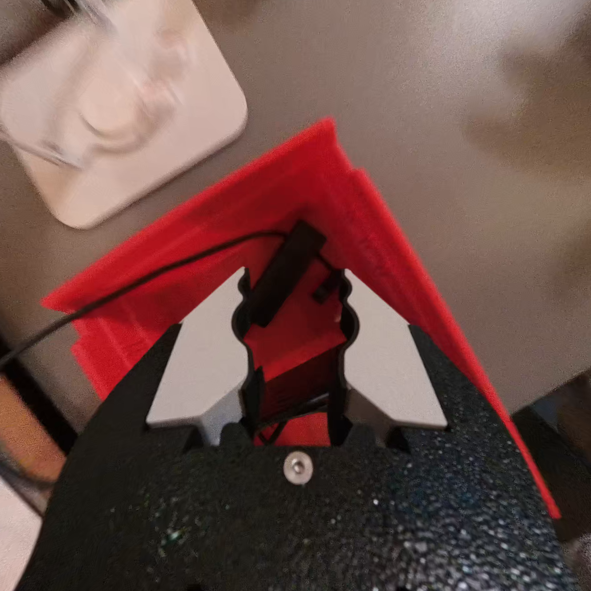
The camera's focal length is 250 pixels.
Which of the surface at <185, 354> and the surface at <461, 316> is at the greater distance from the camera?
The surface at <461, 316>.

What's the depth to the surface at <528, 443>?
Roughly 27.3 cm.

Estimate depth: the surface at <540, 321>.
Roughly 24.3 cm.

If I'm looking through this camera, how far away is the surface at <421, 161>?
Roughly 23.8 cm.

